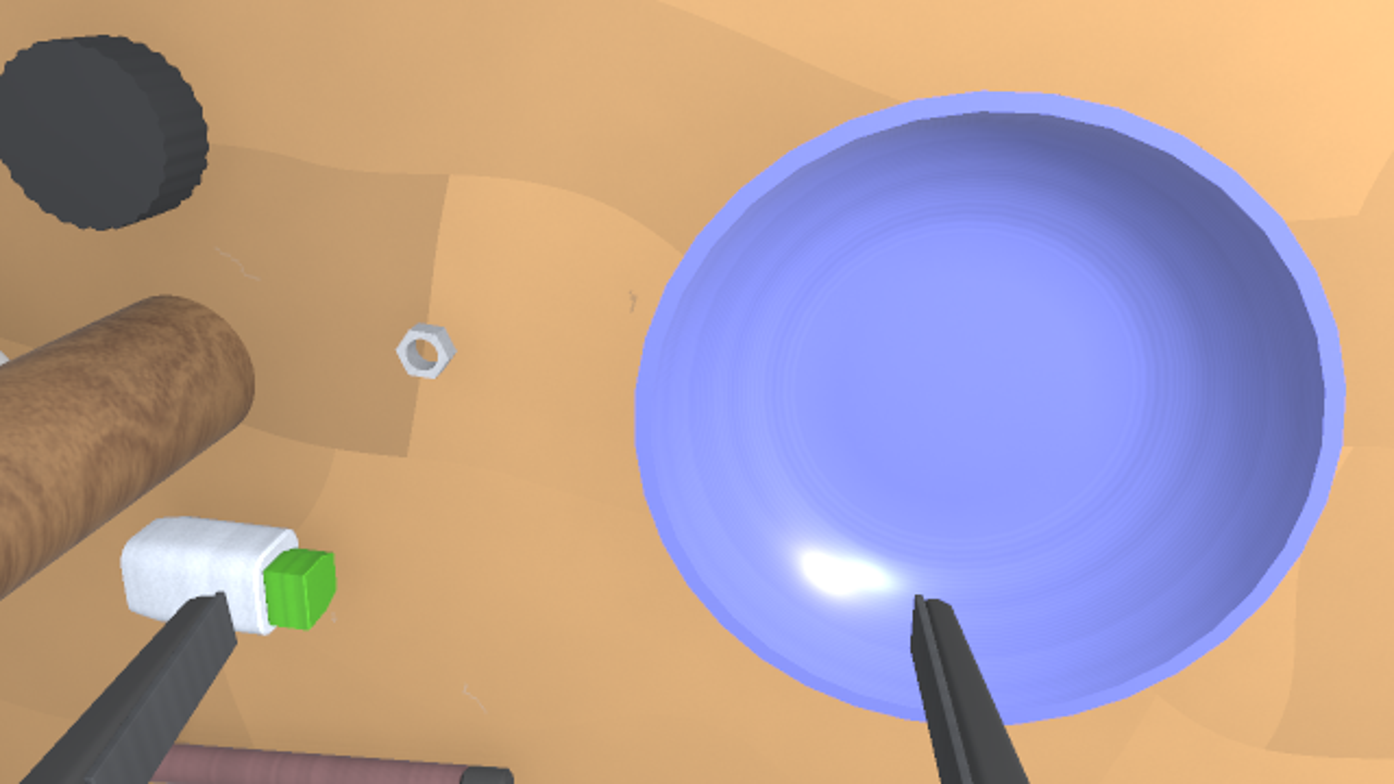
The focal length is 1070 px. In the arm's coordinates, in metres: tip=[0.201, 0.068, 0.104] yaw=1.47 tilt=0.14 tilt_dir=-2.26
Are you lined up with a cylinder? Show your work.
Cylinder: pixel (109, 421)
Going straight down, the gripper lands at: (671, 390)
Gap right in the picture ≈ -0.095 m
Gap up in the picture ≈ -0.002 m
Picture right, in the arm's axes = (cos(yaw), sin(yaw)) = (cos(1.47), sin(1.47)) = (0.101, 0.995)
Picture up, in the arm's axes = (-sin(yaw), cos(yaw)) = (-0.995, 0.101)
Move = gap right * picture right + gap up * picture up = -0.095 * (0.101, 0.995) + (-0.002) * (-0.995, 0.101) = (-0.008, -0.095) m
Target = tip + move = (0.201, 0.068) + (-0.008, -0.095) = (0.193, -0.027) m
Length of the move = sqrt((-0.008)^2 + (-0.095)^2) = 0.095 m
Lined up (within 0.02 m)? 0.095 >= 0.02, so no
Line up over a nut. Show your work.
Nut: pixel (412, 356)
Going straight down, the gripper lands at: (671, 390)
Gap right in the picture ≈ -0.056 m
Gap up in the picture ≈ -0.003 m
Picture right, in the arm's axes = (cos(yaw), sin(yaw)) = (cos(1.47), sin(1.47)) = (0.101, 0.995)
Picture up, in the arm's axes = (-sin(yaw), cos(yaw)) = (-0.995, 0.101)
Move = gap right * picture right + gap up * picture up = -0.056 * (0.101, 0.995) + (-0.003) * (-0.995, 0.101) = (-0.003, -0.056) m
Target = tip + move = (0.201, 0.068) + (-0.003, -0.056) = (0.198, 0.012) m
Length of the move = sqrt((-0.003)^2 + (-0.056)^2) = 0.056 m
Lined up to begin with (within 0.02 m)? 0.056 >= 0.02, so no
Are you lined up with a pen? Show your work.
Pen: pixel (310, 769)
Going straight down, the gripper lands at: (671, 390)
Gap right in the picture ≈ -0.093 m
Gap up in the picture ≈ -0.108 m
Picture right, in the arm's axes = (cos(yaw), sin(yaw)) = (cos(1.47), sin(1.47)) = (0.101, 0.995)
Picture up, in the arm's axes = (-sin(yaw), cos(yaw)) = (-0.995, 0.101)
Move = gap right * picture right + gap up * picture up = -0.093 * (0.101, 0.995) + (-0.108) * (-0.995, 0.101) = (0.098, -0.103) m
Target = tip + move = (0.201, 0.068) + (0.098, -0.103) = (0.299, -0.035) m
Length of the move = sqrt(0.098^2 + (-0.103)^2) = 0.142 m
Lined up (within 0.02 m)? 0.142 >= 0.02, so no
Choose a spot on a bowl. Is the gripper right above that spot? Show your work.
Bowl: pixel (989, 401)
Going straight down, the gripper lands at: (671, 390)
Gap right in the picture ≈ 0.058 m
Gap up in the picture ≈ -0.007 m
Picture right, in the arm's axes = (cos(yaw), sin(yaw)) = (cos(1.47), sin(1.47)) = (0.101, 0.995)
Picture up, in the arm's axes = (-sin(yaw), cos(yaw)) = (-0.995, 0.101)
Move = gap right * picture right + gap up * picture up = 0.058 * (0.101, 0.995) + (-0.007) * (-0.995, 0.101) = (0.013, 0.057) m
Target = tip + move = (0.201, 0.068) + (0.013, 0.057) = (0.214, 0.125) m
Length of the move = sqrt(0.013^2 + 0.057^2) = 0.058 m
Lined up (within 0.02 m)? 0.058 >= 0.02, so no
